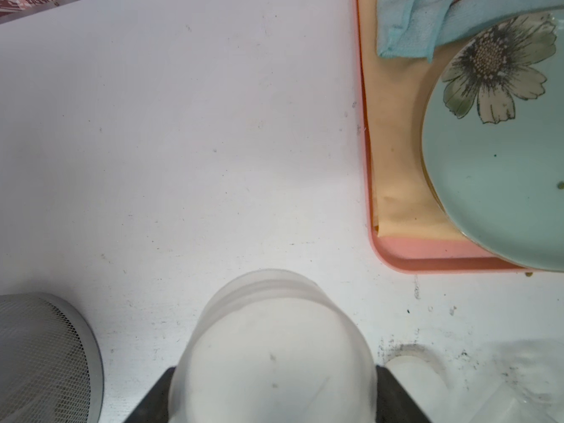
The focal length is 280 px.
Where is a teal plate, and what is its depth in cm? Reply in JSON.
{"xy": [549, 132], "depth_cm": 23.4}
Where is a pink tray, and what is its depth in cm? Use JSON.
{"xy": [409, 255], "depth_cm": 25.5}
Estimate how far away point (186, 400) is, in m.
0.080
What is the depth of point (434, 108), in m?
0.245
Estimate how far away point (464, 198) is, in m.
0.238
